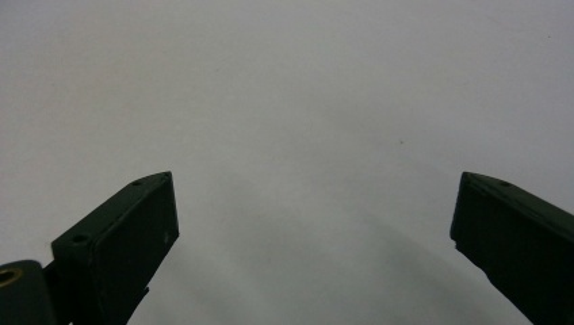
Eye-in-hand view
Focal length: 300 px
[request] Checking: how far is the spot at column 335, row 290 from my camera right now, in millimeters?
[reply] Close to 112 mm.
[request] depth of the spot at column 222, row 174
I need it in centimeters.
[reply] Somewhere near 14.0 cm.
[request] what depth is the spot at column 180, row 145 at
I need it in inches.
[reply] Close to 5.9 in.
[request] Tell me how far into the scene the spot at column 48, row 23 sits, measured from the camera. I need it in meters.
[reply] Around 0.209 m.
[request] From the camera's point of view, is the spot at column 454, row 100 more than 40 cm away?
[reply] No.
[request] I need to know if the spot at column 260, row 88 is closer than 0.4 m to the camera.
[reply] Yes.
